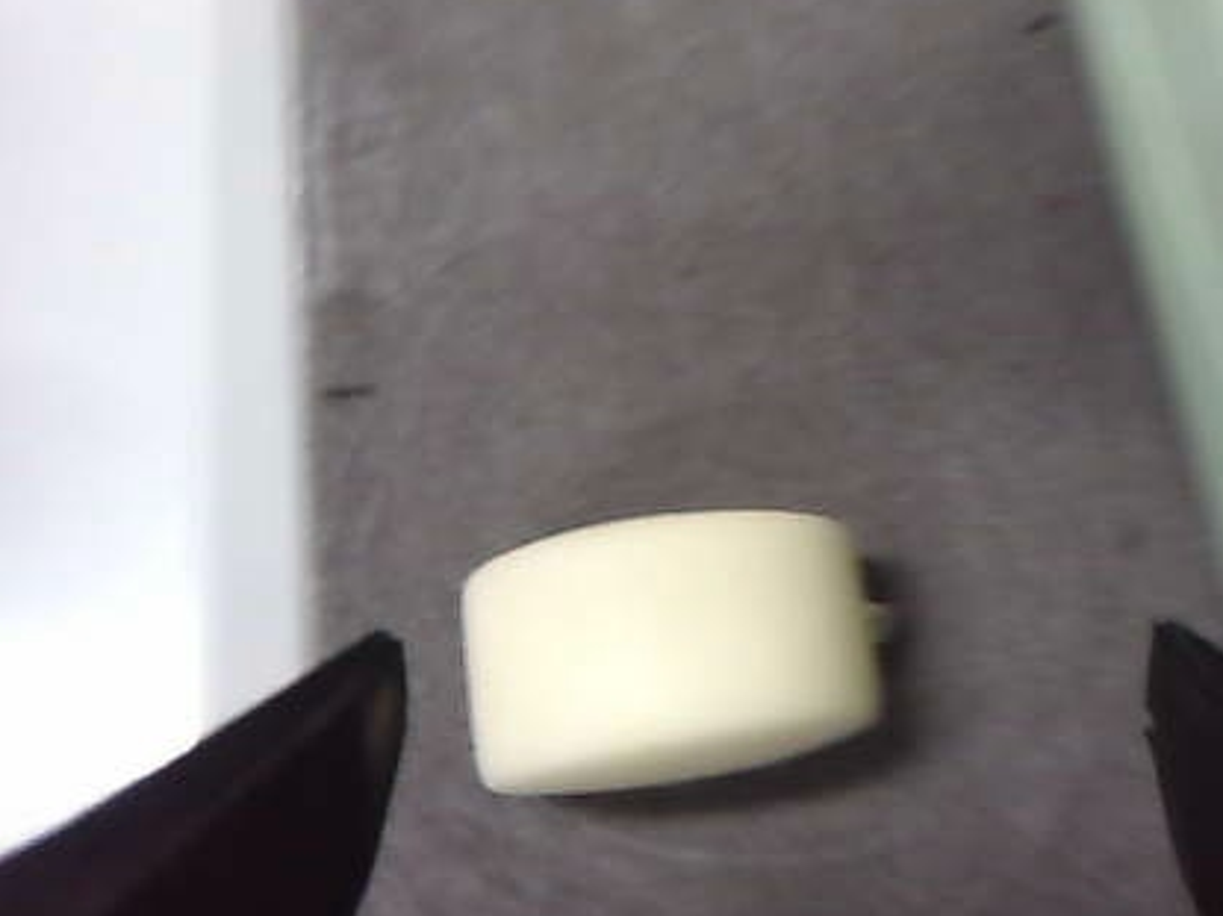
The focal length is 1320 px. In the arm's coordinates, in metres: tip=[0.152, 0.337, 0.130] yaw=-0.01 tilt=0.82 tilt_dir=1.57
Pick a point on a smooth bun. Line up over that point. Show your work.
Smooth bun: pixel (670, 652)
Going straight down, the gripper lands at: (776, 810)
Offset right in the picture ≈ -0.016 m
Offset up in the picture ≈ 0.017 m
Picture right, in the arm's axes = (cos(yaw), sin(yaw)) = (cos(-0.01), sin(-0.01)) = (1.000, -0.010)
Picture up, in the arm's axes = (-sin(yaw), cos(yaw)) = (0.010, 1.000)
Move = offset right · picture right + offset up · picture up = -0.016 · (1.000, -0.010) + 0.017 · (0.010, 1.000) = (-0.016, 0.017) m
Target = tip + move = (0.152, 0.337) + (-0.016, 0.017) = (0.136, 0.354) m
Length of the move = √((-0.016)² + 0.017²) = 0.023 m
Already lined up (within 0.02 m)? 0.023 ≥ 0.02, so no
